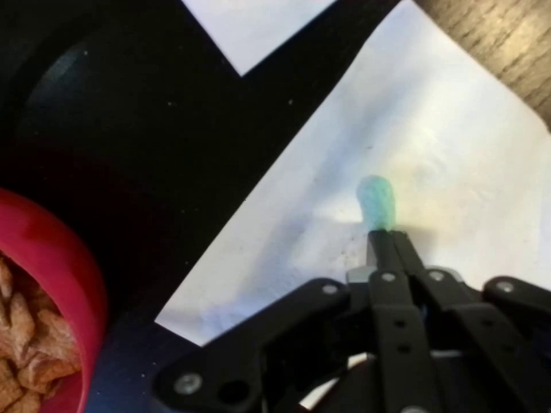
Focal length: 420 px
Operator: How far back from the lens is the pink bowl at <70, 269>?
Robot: 6.2 inches
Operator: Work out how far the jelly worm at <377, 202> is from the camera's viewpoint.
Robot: 6.7 inches
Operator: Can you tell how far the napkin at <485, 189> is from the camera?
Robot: 6.5 inches
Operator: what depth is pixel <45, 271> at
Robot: 5.7 inches
